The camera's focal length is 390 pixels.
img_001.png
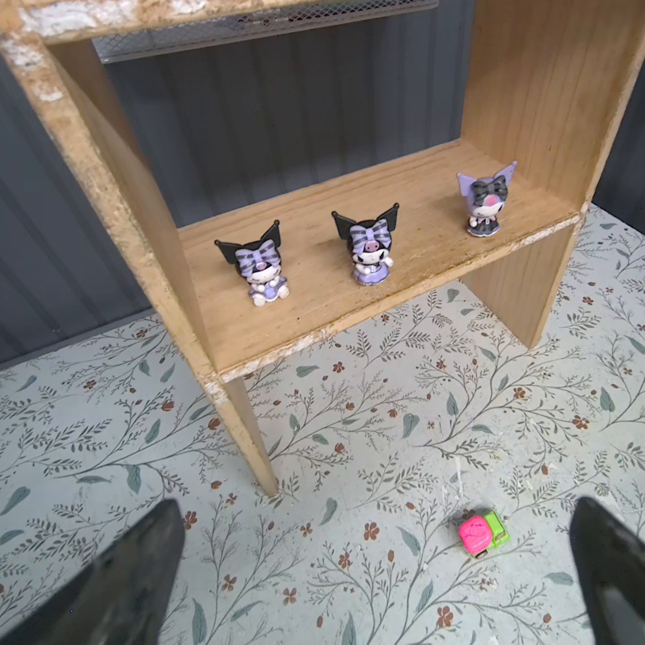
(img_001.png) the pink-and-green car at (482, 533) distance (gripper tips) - 13.2 inches
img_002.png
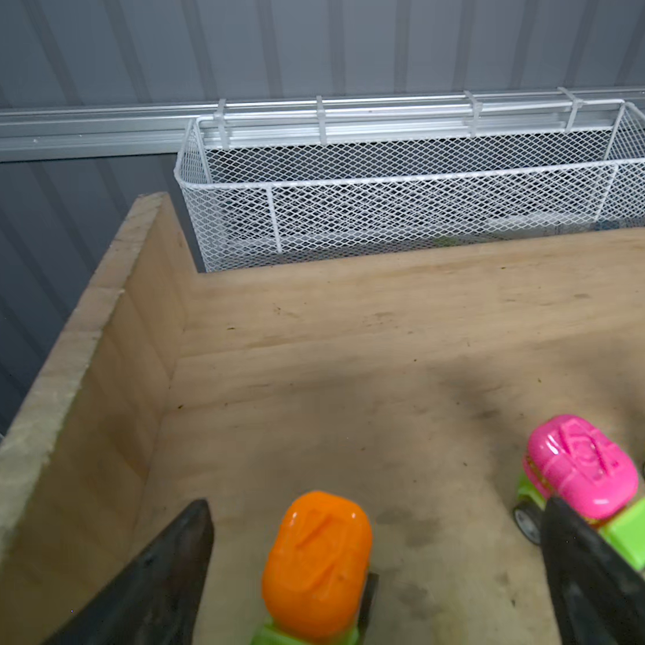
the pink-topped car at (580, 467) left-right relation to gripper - right
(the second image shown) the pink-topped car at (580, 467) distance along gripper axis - 0.8 inches
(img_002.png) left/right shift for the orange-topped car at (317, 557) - 0.5 inches to the left
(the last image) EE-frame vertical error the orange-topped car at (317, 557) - 0.3 inches down
